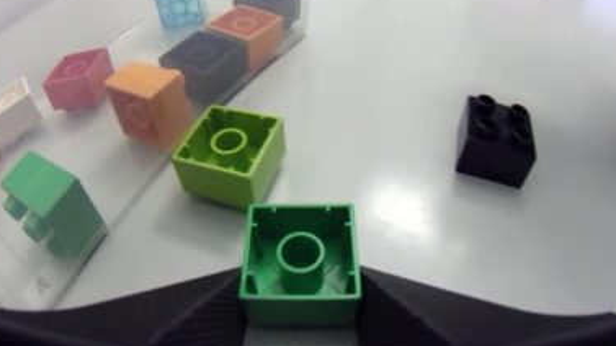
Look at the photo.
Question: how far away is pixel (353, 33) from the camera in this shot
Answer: 23.0 cm.

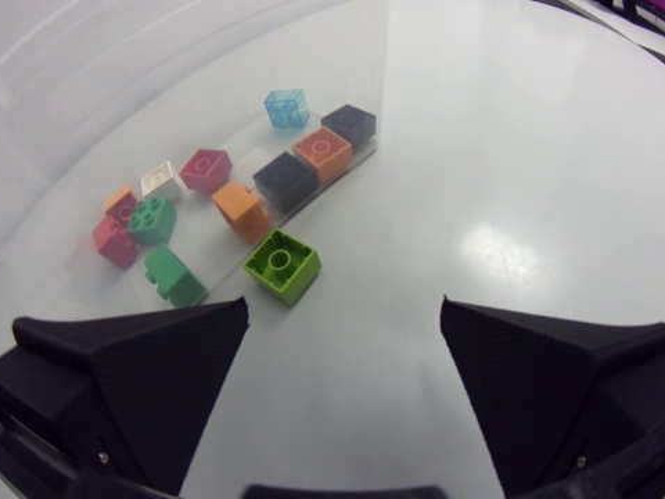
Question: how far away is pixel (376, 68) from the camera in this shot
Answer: 17.9 cm.

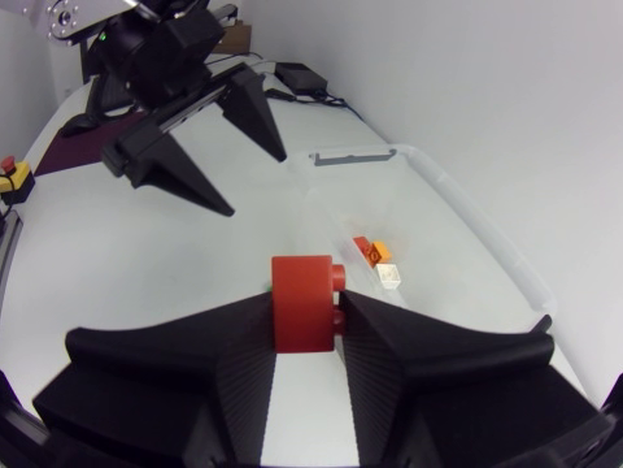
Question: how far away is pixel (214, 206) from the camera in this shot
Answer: 20.4 cm.

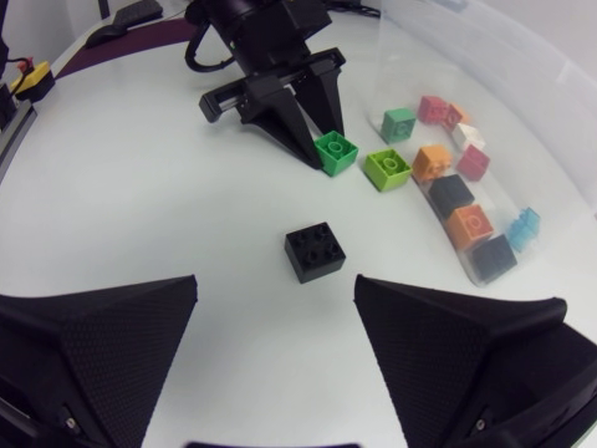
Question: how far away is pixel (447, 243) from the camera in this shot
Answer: 22.4 cm.

